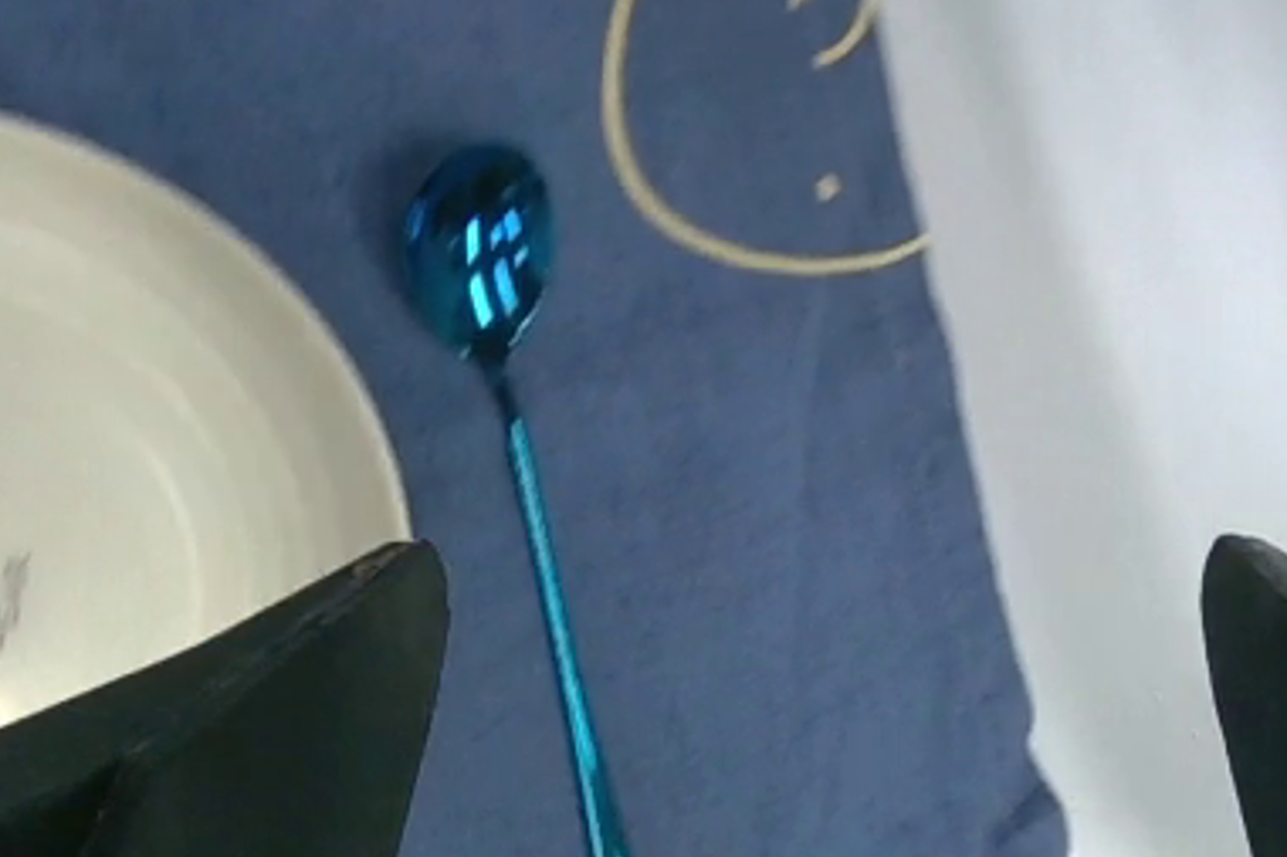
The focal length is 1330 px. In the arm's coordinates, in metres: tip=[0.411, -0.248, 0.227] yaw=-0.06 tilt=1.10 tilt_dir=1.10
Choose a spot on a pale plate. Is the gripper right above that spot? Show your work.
Pale plate: pixel (42, 435)
Going straight down, the gripper lands at: (307, 550)
Gap right in the image ≈ -0.057 m
Gap up in the image ≈ 0.025 m
Image right, in the arm's axes = (cos(yaw), sin(yaw)) = (cos(-0.06), sin(-0.06)) = (0.998, -0.060)
Image up, in the arm's axes = (-sin(yaw), cos(yaw)) = (0.060, 0.998)
Move = gap right × image right + gap up × image up = -0.057 × (0.998, -0.060) + 0.025 × (0.060, 0.998) = (-0.055, 0.028) m
New position = tip + move = (0.411, -0.248) + (-0.055, 0.028) = (0.356, -0.220) m
Distance to move = √((-0.055)² + 0.028²) = 0.062 m
Lined up (within 0.02 m)? 0.062 ≥ 0.02, so no
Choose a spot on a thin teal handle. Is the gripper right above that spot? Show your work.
Thin teal handle: pixel (594, 777)
Going straight down, the gripper lands at: (307, 550)
Gap right in the image ≈ 0.078 m
Gap up in the image ≈ -0.060 m
Image right, in the arm's axes = (cos(yaw), sin(yaw)) = (cos(-0.06), sin(-0.06)) = (0.998, -0.060)
Image up, in the arm's axes = (-sin(yaw), cos(yaw)) = (0.060, 0.998)
Move = gap right × image right + gap up × image up = 0.078 × (0.998, -0.060) + (-0.060) × (0.060, 0.998) = (0.074, -0.065) m
New position = tip + move = (0.411, -0.248) + (0.074, -0.065) = (0.485, -0.313) m
Distance to move = √(0.074² + (-0.065)²) = 0.098 m
Lined up (within 0.02 m)? 0.098 ≥ 0.02, so no
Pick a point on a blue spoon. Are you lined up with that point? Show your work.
Blue spoon: pixel (479, 242)
Going straight down, the gripper lands at: (307, 550)
Gap right in the image ≈ 0.029 m
Gap up in the image ≈ 0.072 m
Image right, in the arm's axes = (cos(yaw), sin(yaw)) = (cos(-0.06), sin(-0.06)) = (0.998, -0.060)
Image up, in the arm's axes = (-sin(yaw), cos(yaw)) = (0.060, 0.998)
Move = gap right × image right + gap up × image up = 0.029 × (0.998, -0.060) + 0.072 × (0.060, 0.998) = (0.033, 0.070) m
New position = tip + move = (0.411, -0.248) + (0.033, 0.070) = (0.444, -0.178) m
Distance to move = √(0.033² + 0.070²) = 0.077 m
Lined up (within 0.02 m)? 0.077 ≥ 0.02, so no
